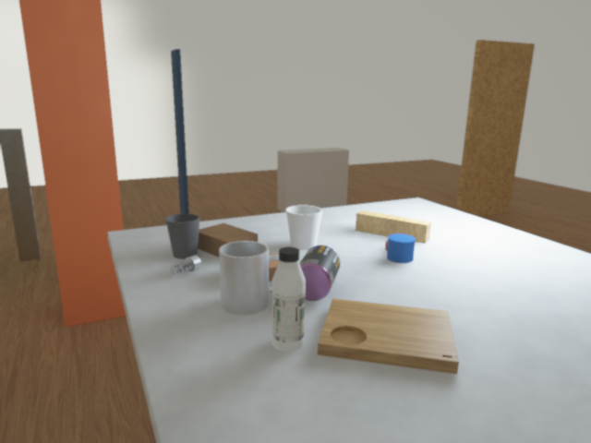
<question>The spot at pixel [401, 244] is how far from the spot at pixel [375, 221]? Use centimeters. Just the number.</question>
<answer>20.8</answer>
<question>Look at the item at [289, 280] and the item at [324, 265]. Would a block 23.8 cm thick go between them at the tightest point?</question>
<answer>no</answer>
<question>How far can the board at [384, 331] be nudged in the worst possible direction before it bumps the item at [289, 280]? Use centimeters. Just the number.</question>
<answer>2.5</answer>
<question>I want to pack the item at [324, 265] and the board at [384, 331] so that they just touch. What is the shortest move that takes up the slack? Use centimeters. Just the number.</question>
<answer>1.8</answer>
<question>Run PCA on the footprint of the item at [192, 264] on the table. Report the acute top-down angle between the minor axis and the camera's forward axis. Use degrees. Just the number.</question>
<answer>52</answer>
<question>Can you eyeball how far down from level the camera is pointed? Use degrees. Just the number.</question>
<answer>16</answer>
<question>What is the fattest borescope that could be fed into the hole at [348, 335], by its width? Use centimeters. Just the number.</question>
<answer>5.4</answer>
